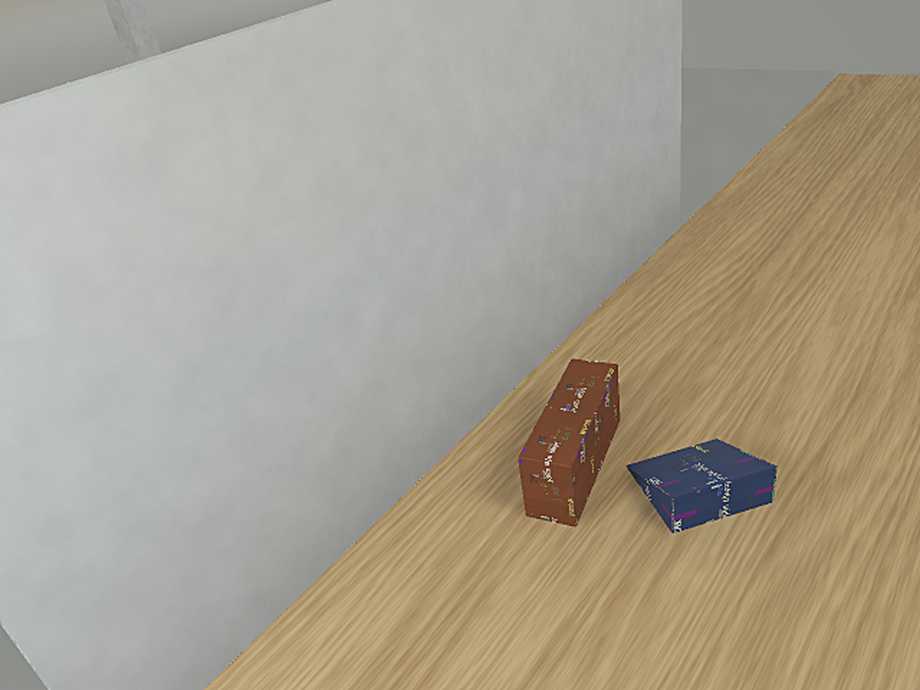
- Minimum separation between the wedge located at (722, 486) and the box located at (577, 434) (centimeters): 1.8 centimetres
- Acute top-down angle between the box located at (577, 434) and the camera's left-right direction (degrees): 66 deg
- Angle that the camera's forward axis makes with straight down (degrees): 58 deg
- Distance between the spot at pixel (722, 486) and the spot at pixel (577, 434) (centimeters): 10.8 centimetres
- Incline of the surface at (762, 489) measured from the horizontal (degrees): 90 deg
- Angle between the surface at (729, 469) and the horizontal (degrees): 24 deg
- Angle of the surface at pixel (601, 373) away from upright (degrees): 90 deg
